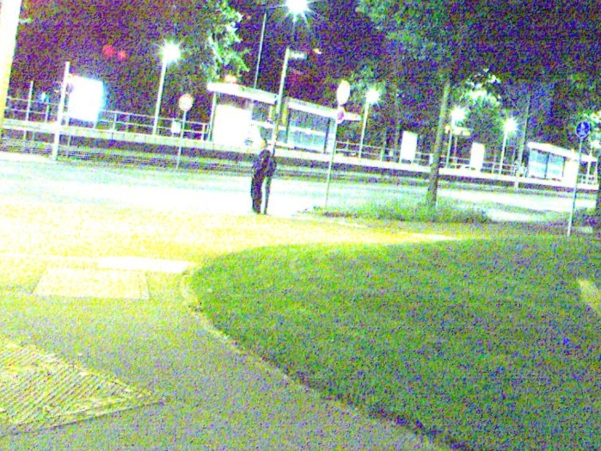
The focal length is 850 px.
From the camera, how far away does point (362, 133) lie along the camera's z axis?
7326 centimetres

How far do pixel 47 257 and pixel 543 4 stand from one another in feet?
55.6

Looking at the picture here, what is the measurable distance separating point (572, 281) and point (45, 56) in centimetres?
7786

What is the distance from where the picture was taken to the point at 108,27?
64.7 m

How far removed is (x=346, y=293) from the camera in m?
7.40

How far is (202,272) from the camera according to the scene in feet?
30.1

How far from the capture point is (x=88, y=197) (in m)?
20.1

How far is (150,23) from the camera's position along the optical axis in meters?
55.6

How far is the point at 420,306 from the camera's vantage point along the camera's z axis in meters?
6.75

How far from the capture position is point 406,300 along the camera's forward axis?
700cm

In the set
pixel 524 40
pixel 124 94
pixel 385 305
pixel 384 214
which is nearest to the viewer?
pixel 385 305

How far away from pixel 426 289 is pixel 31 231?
6.42 metres

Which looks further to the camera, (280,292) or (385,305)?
(280,292)

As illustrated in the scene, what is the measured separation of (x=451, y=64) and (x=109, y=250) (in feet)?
53.0

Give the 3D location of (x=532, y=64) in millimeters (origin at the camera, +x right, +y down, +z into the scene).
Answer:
(7281, -4856, 25700)

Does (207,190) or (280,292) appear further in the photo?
(207,190)

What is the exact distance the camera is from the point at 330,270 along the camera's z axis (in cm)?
882

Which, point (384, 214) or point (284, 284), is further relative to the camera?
point (384, 214)

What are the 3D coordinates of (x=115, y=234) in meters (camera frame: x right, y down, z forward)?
(-2.51, 0.10, 12.29)

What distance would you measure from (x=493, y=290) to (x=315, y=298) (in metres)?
1.53

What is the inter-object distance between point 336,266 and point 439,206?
51.9 feet

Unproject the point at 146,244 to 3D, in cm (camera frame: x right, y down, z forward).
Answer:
(-194, 22, 1141)

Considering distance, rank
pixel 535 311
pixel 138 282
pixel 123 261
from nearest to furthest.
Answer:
pixel 535 311 < pixel 138 282 < pixel 123 261
